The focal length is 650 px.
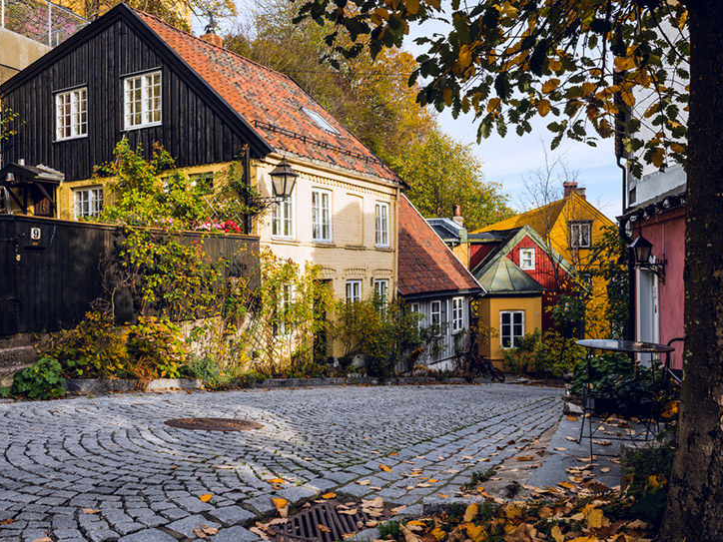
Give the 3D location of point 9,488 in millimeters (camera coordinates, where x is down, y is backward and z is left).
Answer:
(1598, -4781, 2585)

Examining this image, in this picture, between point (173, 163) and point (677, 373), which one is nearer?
point (677, 373)

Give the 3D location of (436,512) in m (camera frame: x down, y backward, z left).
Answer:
(1.66, -4.49, -0.52)

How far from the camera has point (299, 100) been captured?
21322 millimetres

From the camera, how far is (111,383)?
10293 mm

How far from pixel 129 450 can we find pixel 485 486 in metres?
3.34

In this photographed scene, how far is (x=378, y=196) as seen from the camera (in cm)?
2133

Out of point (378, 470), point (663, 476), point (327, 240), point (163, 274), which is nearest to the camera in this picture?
point (663, 476)

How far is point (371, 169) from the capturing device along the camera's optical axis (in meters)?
20.8

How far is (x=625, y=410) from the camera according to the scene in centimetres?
756

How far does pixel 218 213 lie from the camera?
15552 millimetres

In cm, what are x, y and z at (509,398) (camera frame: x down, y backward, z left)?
(281, -1433, -326)

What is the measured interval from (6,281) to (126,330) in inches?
96.8

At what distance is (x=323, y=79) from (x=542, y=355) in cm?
1635

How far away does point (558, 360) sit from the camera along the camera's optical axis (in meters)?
28.1

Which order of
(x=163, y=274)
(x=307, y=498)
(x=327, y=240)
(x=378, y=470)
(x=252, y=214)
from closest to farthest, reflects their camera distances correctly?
(x=307, y=498) → (x=378, y=470) → (x=163, y=274) → (x=252, y=214) → (x=327, y=240)

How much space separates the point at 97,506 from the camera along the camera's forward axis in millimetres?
4483

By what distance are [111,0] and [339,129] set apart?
41.3ft

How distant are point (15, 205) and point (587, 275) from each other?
23.5 m

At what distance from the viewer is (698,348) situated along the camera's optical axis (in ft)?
10.9

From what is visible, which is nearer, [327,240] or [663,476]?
[663,476]

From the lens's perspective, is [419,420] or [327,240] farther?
[327,240]

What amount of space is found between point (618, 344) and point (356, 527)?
324 cm
